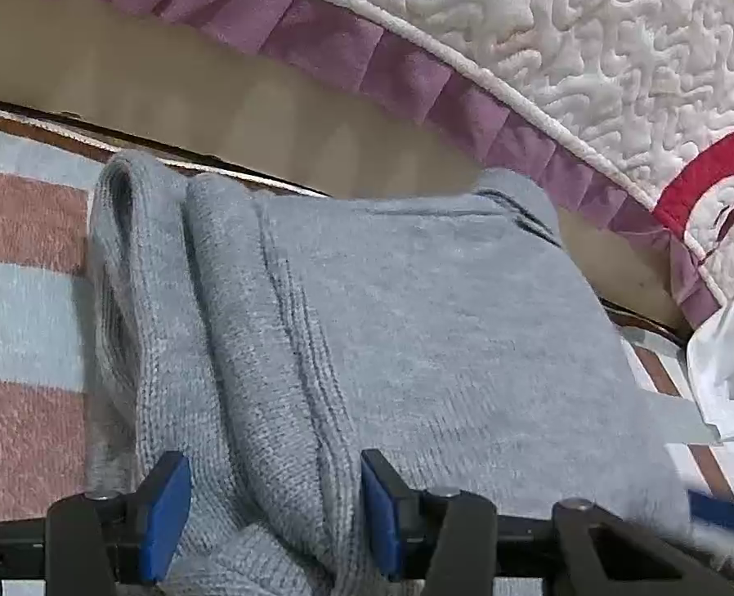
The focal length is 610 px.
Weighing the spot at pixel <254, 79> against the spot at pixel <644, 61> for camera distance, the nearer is the spot at pixel <254, 79>.
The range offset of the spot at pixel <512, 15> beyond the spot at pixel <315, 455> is 223 mm.
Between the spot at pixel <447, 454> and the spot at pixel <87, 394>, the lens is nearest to the spot at pixel <447, 454>.
